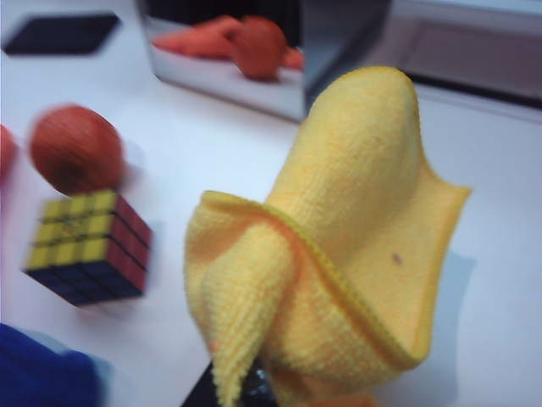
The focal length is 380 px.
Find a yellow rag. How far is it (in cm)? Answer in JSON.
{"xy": [313, 280], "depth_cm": 9.4}
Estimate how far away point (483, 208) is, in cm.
27.9
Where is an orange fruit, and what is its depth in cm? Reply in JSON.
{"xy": [76, 146], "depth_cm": 30.6}
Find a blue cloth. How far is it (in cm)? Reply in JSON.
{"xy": [38, 376], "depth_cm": 23.9}
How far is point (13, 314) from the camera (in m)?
0.30
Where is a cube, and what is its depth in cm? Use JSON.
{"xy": [91, 246], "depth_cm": 25.1}
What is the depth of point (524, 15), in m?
0.39
